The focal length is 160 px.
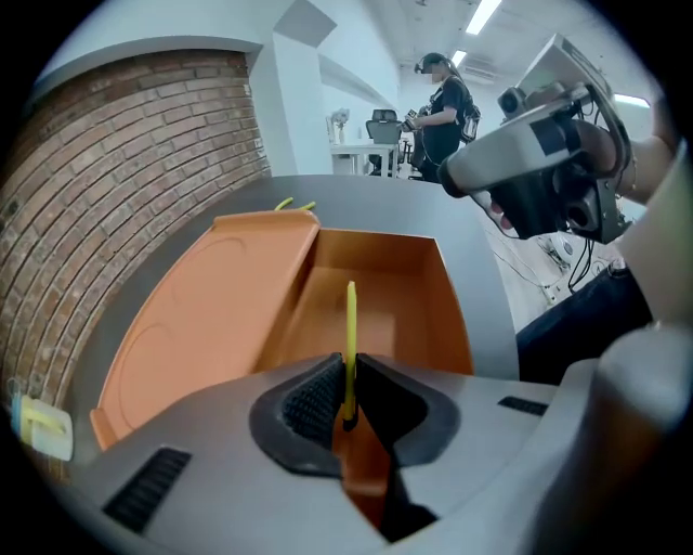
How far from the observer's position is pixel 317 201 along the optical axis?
0.35 meters

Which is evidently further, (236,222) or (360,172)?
(360,172)

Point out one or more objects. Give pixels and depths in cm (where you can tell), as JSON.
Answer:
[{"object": "person", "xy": [441, 107]}, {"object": "knife", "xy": [351, 331], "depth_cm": 11.0}]

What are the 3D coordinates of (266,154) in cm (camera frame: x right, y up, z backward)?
(-45.5, 68.6, -74.2)

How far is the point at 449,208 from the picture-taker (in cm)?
31.1

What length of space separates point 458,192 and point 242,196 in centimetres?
59.4

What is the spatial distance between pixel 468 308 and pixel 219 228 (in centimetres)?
29.8

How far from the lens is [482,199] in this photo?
4.11 inches

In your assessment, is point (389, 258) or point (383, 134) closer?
point (389, 258)

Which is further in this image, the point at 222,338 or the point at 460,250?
the point at 460,250

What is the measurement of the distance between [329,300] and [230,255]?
0.341 ft

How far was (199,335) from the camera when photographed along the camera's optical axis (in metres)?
0.08

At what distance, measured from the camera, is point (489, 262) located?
0.647 feet

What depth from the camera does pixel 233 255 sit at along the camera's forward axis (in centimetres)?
12.6

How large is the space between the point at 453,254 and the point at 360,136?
2545 millimetres

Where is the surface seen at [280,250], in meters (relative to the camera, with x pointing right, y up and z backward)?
(-0.053, 0.020, -0.124)

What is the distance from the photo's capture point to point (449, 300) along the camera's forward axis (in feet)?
0.35

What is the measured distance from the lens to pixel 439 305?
12.5 cm
